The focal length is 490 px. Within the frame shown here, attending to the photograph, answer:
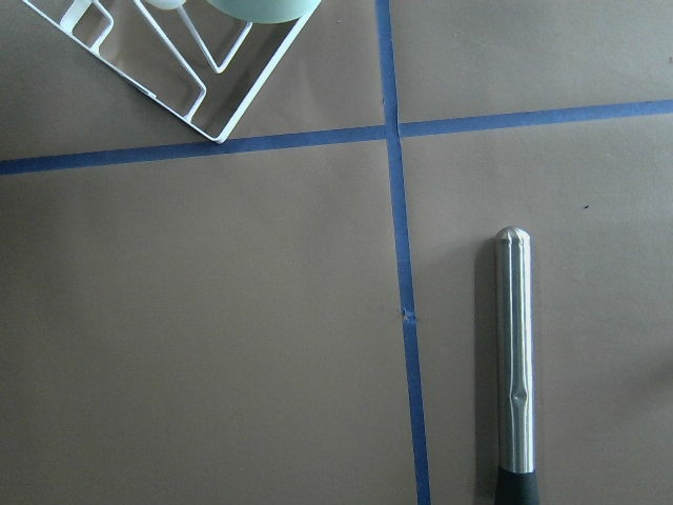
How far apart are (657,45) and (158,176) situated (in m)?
0.368

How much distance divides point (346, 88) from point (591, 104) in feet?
0.577

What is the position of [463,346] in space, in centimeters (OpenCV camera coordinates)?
(9.3, 6.7, 35.9)

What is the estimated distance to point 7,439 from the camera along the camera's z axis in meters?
0.354

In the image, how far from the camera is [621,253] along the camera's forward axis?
35.8 centimetres

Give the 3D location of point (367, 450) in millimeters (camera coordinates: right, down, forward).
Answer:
(23, 145, 363)

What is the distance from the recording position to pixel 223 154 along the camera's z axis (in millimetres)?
345

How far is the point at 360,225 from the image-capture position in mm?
351

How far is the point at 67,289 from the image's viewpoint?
0.348 metres

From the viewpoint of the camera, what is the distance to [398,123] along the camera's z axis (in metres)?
0.347

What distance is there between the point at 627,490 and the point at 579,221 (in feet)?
0.688

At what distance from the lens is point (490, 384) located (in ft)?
1.186

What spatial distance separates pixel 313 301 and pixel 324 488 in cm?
14.1

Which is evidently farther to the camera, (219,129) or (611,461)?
(611,461)

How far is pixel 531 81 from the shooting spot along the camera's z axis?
34.7 centimetres

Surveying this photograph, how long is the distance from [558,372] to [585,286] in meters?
0.067

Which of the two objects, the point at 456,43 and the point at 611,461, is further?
the point at 611,461

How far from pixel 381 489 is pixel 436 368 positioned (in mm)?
100

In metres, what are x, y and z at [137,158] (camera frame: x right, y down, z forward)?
(-0.140, -0.068, 0.343)

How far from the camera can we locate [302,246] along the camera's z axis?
351 millimetres
